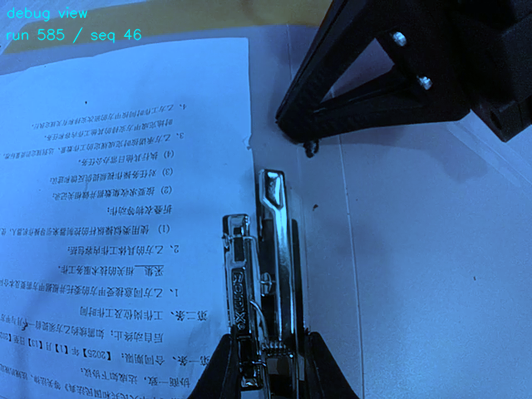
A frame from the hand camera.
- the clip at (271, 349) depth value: 4 inches
